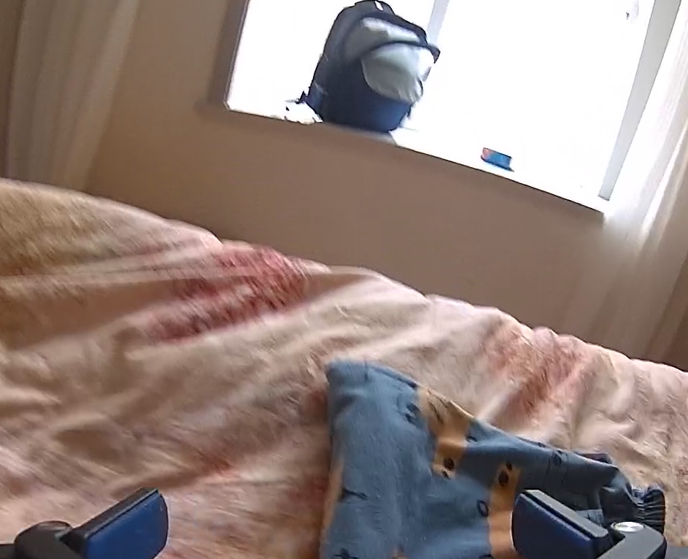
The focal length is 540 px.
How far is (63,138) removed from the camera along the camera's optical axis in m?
1.489

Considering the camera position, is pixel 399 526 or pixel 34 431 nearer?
pixel 399 526

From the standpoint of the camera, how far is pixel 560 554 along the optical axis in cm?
10.3

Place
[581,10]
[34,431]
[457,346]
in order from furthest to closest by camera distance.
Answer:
[581,10] > [457,346] > [34,431]

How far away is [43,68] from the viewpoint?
145.7cm

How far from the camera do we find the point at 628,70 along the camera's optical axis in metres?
1.931

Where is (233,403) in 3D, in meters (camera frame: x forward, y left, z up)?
(0.329, 0.069, -0.077)

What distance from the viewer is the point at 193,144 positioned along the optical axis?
1632mm

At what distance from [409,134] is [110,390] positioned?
1661 mm

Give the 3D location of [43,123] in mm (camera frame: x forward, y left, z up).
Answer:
(1498, 946, 530)

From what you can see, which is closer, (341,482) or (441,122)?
(341,482)

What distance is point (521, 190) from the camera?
5.276 feet

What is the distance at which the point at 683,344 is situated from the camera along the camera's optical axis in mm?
1506

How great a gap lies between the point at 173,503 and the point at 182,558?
0.038 meters

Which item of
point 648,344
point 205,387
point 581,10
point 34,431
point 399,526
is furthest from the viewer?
point 581,10

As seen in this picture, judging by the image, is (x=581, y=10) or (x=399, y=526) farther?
(x=581, y=10)

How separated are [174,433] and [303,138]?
4.648 ft

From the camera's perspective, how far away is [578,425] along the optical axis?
1.312 feet

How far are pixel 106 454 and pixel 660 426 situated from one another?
45.6cm

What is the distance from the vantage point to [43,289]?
35.2 cm

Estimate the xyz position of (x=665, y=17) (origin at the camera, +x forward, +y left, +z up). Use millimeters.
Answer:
(1813, -1337, 1169)

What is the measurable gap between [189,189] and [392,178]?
640mm

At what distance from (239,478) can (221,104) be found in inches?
58.88
